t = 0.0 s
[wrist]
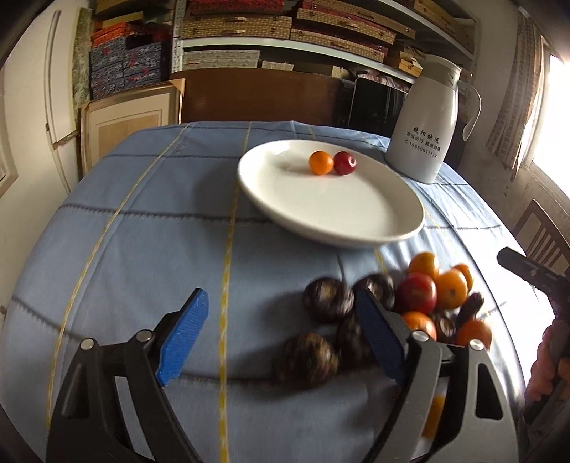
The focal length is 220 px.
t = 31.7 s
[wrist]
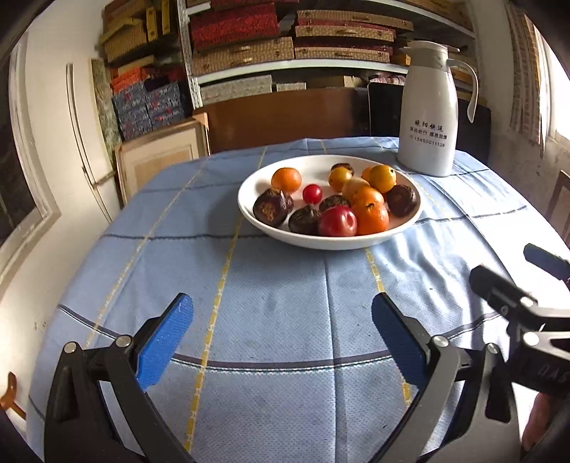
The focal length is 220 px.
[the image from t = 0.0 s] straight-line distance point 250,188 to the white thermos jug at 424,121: 39.1 cm
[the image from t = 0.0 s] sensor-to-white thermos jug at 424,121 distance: 33.4 cm
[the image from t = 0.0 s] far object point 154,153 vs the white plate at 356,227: Point 154,153
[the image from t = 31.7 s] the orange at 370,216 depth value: 21.1 cm
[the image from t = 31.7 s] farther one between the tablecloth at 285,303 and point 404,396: The tablecloth at 285,303
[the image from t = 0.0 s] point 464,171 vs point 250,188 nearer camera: Point 250,188
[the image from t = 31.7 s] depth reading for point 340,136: 107.9 cm
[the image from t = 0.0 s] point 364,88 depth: 88.2 cm
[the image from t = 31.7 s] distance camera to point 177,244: 28.0 cm
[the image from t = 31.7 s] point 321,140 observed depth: 59.1 cm
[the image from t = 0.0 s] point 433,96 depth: 29.9 cm
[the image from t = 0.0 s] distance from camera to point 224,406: 10.8 cm
